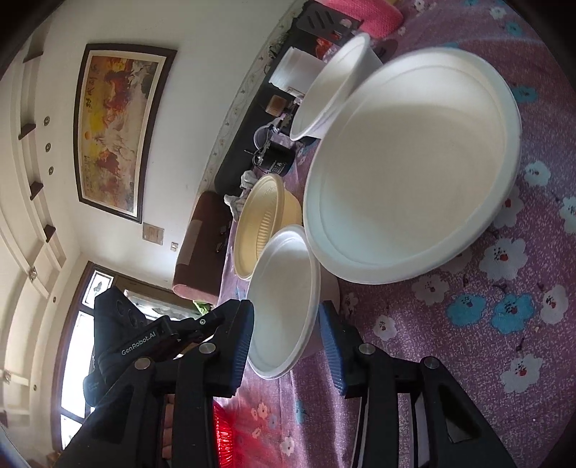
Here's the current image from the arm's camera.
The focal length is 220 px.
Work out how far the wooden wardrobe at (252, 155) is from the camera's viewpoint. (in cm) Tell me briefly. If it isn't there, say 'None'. None
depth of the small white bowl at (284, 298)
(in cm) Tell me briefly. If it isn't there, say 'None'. Close to 22.6 centimeters.
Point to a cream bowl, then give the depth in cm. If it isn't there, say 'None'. (259, 223), 35.8 centimeters
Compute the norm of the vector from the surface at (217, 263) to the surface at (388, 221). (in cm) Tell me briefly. Around 151.9 centimeters.
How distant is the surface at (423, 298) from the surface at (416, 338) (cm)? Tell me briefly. Around 2.4 centimeters, point to point.
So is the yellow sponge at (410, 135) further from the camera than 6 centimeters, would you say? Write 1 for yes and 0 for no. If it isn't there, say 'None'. None
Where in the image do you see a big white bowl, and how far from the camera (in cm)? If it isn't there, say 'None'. (413, 162), 13.4 centimeters
